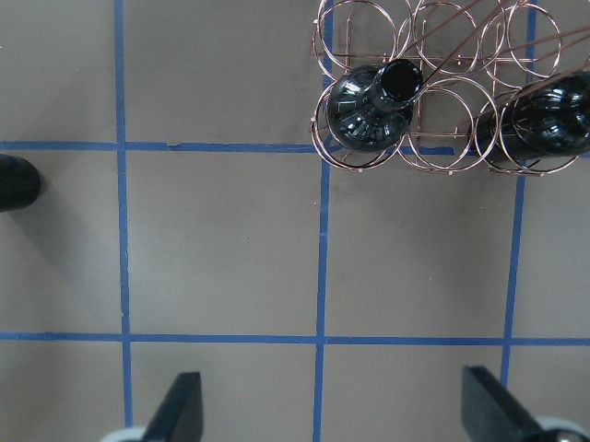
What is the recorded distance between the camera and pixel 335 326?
0.54 metres

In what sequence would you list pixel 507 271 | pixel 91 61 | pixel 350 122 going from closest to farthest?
pixel 350 122
pixel 91 61
pixel 507 271

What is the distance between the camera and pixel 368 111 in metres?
0.33

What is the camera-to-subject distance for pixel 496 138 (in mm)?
402

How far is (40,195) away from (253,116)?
27.6 cm

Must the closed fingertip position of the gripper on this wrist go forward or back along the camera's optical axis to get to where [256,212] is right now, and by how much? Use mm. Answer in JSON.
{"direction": "forward", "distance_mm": 360}

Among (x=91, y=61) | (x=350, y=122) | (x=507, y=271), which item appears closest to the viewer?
(x=350, y=122)

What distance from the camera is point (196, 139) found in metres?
0.51

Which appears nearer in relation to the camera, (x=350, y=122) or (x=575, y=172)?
(x=350, y=122)

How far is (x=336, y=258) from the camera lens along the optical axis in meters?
0.53

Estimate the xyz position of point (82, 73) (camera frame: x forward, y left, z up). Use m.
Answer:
(0.498, 0.256, 0.170)

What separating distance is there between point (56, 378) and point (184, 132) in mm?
357

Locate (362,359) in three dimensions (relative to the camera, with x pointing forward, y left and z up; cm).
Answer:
(54.4, -7.9, -18.1)

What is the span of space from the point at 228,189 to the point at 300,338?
0.685 ft

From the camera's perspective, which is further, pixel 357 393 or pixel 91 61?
pixel 357 393

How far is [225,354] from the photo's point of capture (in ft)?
1.78

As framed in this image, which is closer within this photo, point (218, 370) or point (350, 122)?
point (350, 122)

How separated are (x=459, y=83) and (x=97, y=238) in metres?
0.47

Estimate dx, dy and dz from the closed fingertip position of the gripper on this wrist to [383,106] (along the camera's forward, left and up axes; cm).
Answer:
(11.1, -4.2, 13.1)

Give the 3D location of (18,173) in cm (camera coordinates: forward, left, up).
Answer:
(47.6, 31.6, 5.0)

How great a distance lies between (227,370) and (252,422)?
7.8 centimetres

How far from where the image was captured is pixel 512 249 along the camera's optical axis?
527 millimetres

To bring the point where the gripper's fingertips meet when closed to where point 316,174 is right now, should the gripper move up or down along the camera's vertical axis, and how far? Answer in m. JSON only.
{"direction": "up", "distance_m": 0.113}

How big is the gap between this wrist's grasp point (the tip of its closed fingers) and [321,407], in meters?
0.43

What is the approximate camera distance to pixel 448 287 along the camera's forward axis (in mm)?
533

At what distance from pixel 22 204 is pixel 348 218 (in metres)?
0.38

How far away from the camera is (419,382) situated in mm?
548
